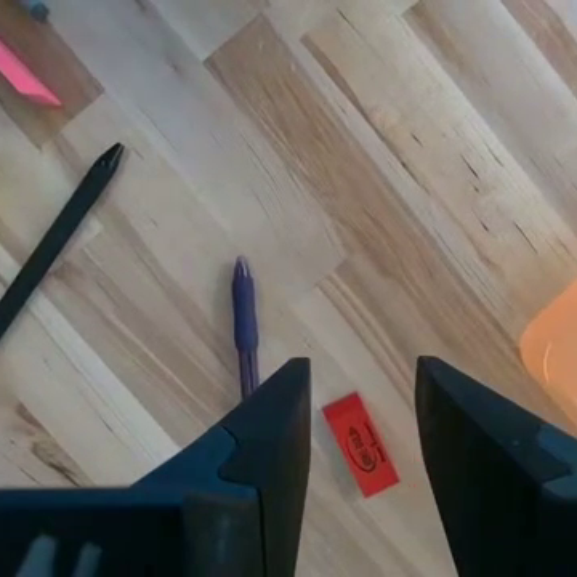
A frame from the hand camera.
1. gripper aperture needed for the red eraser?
approximately 1.9 cm
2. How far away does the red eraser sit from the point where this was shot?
approximately 25.9 cm
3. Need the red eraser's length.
approximately 5.0 cm
